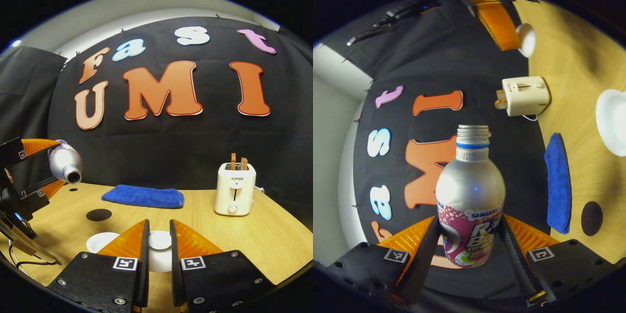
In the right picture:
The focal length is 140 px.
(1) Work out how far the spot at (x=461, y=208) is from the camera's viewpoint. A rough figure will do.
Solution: 9 centimeters.
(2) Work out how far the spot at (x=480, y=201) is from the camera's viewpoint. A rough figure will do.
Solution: 9 centimeters.
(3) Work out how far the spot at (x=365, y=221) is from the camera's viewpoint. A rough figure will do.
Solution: 76 centimeters.
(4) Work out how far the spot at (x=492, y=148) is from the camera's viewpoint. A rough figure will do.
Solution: 58 centimeters.
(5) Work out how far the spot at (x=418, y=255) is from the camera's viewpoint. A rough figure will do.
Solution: 7 centimeters.
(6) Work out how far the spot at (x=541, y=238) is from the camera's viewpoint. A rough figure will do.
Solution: 8 centimeters.
